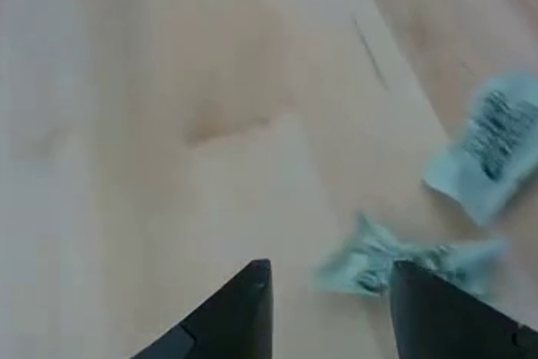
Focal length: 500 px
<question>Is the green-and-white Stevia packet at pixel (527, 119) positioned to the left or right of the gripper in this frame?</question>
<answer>Right.</answer>
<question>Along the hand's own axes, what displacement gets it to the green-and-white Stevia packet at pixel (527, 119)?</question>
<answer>Right by 6.6 cm, up by 2.4 cm and forward by 6.0 cm.</answer>
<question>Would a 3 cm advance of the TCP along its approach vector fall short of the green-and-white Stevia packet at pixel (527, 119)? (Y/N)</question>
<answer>Y.</answer>
